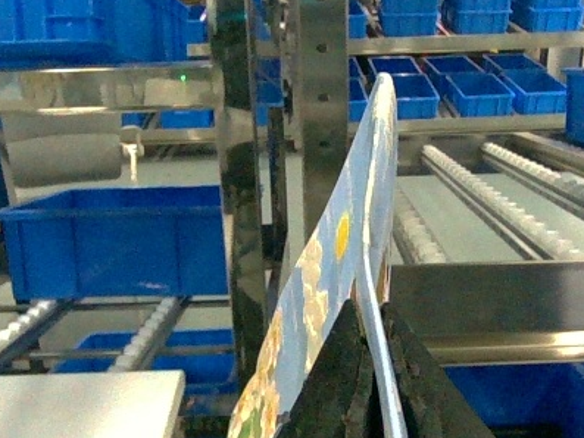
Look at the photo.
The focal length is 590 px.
**Question:** Estimate depth: point (409, 394).
**Answer:** Around 3.0 inches.

**Question:** Estimate depth: point (275, 346).
**Answer:** Around 7.2 inches.

**Question:** Estimate depth: point (77, 418).
**Answer:** Around 24.7 inches.

**Question:** Estimate depth: point (380, 359).
**Answer:** Around 3.3 inches.

**Question:** Estimate depth: point (128, 269).
**Answer:** Around 43.4 inches.

